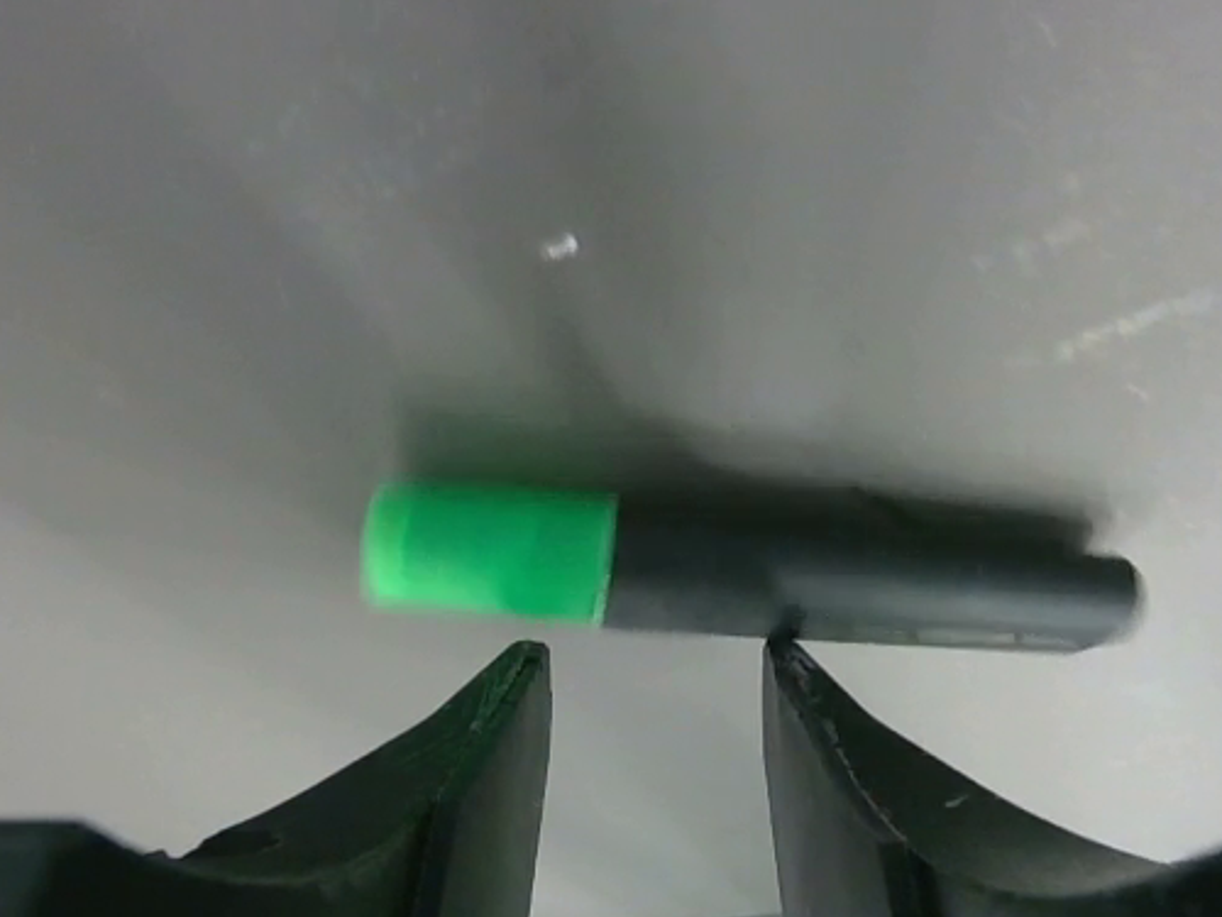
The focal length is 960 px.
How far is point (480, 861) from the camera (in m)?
0.09
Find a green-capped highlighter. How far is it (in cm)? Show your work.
Pixel: (824, 570)
Edge pixels: (362, 543), (1136, 584)
Size in pixels = √((1136 − 362)² + (584 − 543)²) = 775 px
True size ≈ 11.0 cm
Distance = focal length × true size ÷ size in pixels = 960 × 11.0 ÷ 775 = 13.6 cm
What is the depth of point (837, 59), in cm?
8.8
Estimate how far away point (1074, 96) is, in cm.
8.9
